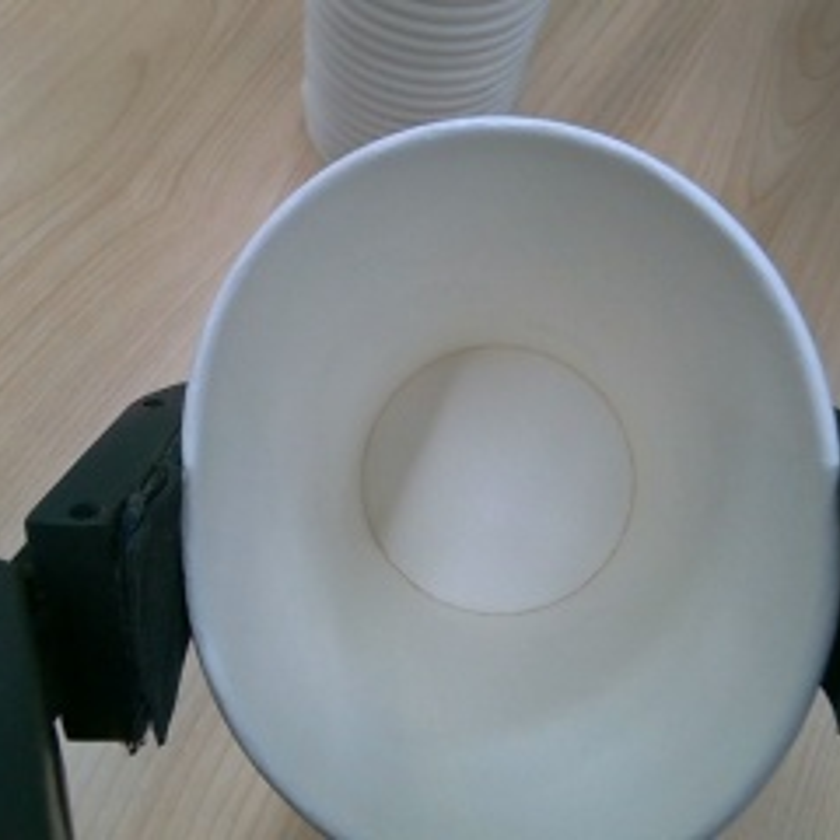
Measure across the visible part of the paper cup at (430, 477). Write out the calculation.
Actual size ≈ 7.0 cm
Opposite edges: (187, 477), (834, 477)
Size in pixels = 834 − 187 = 647 px
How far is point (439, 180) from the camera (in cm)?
8.8
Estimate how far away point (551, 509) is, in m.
0.122
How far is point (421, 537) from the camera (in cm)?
12.6
